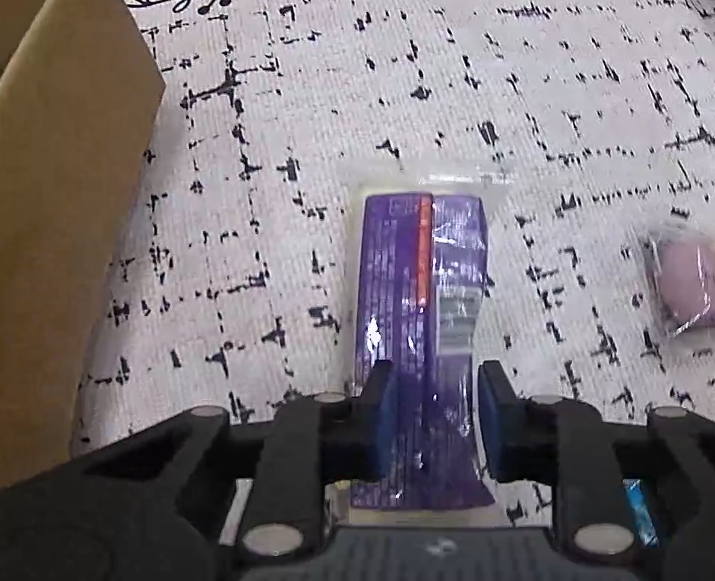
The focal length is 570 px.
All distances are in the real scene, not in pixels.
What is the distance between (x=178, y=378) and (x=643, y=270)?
0.606ft

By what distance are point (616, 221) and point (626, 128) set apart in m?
0.05

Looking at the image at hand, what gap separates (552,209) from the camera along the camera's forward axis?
217mm

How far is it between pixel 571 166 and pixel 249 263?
5.38 inches

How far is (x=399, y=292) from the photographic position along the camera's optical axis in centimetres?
17.2

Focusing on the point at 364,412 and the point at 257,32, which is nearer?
the point at 364,412

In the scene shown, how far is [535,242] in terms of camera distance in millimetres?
213

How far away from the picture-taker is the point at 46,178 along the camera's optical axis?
136 millimetres

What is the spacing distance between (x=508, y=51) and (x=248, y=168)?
0.13m

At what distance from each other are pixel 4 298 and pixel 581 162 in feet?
0.71

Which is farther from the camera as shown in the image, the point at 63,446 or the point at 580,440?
the point at 63,446

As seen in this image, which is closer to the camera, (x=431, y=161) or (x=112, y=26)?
(x=112, y=26)

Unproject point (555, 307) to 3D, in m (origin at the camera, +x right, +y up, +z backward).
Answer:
(0.075, -0.007, -0.206)

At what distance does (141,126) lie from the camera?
0.600 feet

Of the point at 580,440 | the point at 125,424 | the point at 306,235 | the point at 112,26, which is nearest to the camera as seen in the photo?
the point at 580,440

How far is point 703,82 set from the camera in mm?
241

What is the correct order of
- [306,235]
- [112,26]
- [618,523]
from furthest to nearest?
[306,235]
[112,26]
[618,523]

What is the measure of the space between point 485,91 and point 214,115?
116 mm

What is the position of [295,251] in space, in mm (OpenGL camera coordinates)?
(-23, 14, -207)

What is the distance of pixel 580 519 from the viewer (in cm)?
6.4

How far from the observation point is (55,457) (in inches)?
6.02

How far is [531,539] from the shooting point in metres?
0.06

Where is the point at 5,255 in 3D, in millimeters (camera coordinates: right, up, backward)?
(-91, 7, -124)
